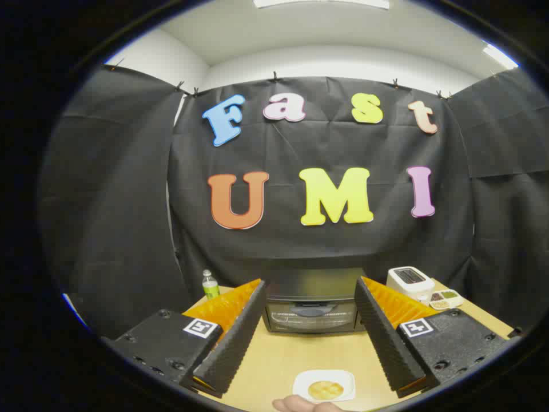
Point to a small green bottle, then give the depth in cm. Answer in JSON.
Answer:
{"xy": [210, 284], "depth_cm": 60.2}

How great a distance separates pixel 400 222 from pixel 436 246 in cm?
31.6

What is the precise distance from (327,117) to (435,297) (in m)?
1.137

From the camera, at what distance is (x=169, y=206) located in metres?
0.951

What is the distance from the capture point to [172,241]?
0.931 metres

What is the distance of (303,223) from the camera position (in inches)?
33.34

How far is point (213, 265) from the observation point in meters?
0.891

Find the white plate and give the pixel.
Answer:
(322, 384)

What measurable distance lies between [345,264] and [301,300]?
43.6 centimetres

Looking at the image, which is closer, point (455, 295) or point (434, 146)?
point (455, 295)

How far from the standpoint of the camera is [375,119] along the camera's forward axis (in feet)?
2.731

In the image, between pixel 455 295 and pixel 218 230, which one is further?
pixel 218 230

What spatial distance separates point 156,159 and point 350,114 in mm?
1086

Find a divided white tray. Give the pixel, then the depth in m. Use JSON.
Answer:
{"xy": [444, 298], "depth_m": 0.405}

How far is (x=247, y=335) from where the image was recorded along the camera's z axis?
0.085 meters

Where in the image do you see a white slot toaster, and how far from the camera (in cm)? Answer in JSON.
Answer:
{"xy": [409, 281], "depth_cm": 44.8}

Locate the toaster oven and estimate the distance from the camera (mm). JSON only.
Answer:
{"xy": [312, 309], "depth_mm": 396}

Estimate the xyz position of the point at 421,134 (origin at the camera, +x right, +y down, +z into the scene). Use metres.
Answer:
(0.825, -0.509, 0.763)

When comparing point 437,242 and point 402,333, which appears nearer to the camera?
point 402,333

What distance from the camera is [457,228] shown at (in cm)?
66.5

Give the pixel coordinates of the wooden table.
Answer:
(284, 361)

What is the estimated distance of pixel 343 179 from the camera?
855mm

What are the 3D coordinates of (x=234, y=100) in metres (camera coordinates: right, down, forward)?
(-0.288, -0.740, 0.974)
